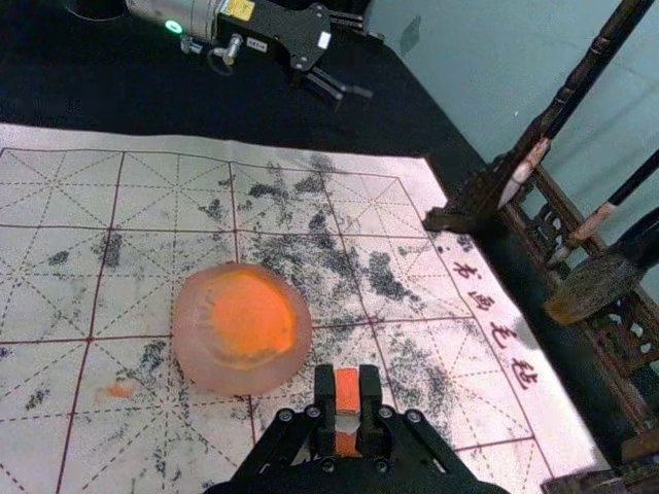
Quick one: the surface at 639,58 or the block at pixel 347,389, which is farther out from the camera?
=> the surface at 639,58
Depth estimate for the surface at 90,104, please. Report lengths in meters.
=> 0.428 m
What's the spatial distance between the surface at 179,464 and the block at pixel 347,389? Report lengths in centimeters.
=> 13.0 cm
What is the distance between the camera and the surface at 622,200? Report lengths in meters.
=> 0.271 m
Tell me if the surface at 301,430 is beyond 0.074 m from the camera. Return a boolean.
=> true
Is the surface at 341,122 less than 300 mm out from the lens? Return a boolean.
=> false
